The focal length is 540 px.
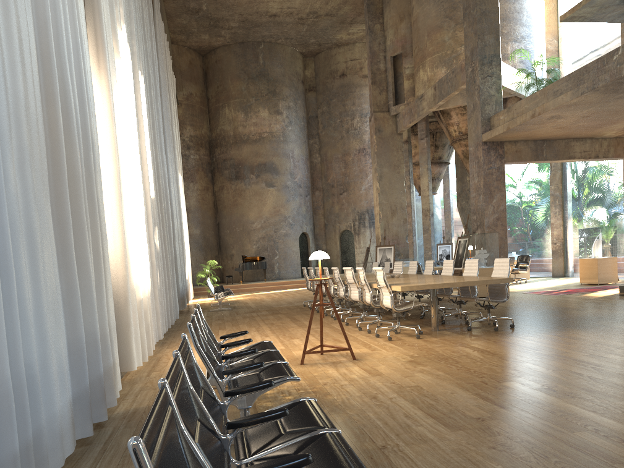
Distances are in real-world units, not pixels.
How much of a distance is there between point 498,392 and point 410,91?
686 inches

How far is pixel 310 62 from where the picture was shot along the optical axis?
1157 inches

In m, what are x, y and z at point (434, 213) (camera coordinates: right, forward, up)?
(9.84, 44.33, 1.59)

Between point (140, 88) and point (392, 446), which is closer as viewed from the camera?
point (392, 446)

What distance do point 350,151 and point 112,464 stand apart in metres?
25.4

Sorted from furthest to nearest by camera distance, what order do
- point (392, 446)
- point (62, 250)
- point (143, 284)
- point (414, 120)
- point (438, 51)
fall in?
point (414, 120) > point (438, 51) > point (143, 284) > point (62, 250) > point (392, 446)

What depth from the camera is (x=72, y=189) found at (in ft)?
13.0

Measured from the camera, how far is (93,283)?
4.01m

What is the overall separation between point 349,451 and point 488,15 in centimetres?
1436

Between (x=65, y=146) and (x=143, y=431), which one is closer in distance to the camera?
(x=143, y=431)

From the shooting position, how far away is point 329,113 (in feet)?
93.4

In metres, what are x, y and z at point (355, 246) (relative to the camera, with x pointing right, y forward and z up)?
(2.19, 27.61, -0.67)

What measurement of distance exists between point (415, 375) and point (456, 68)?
12827 millimetres

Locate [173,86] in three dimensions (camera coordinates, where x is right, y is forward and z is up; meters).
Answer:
(-5.09, 20.86, 5.34)

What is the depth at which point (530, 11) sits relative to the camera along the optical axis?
58.3 feet

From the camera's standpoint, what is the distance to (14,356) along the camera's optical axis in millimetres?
2451

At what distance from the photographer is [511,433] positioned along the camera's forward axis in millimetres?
3324

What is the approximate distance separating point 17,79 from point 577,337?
6.46 metres

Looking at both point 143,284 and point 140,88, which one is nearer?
point 143,284

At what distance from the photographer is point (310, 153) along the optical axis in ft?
95.5

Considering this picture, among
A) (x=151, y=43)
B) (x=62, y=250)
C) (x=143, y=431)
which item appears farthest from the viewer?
(x=151, y=43)

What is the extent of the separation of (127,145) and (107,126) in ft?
2.16

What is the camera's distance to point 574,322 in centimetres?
798
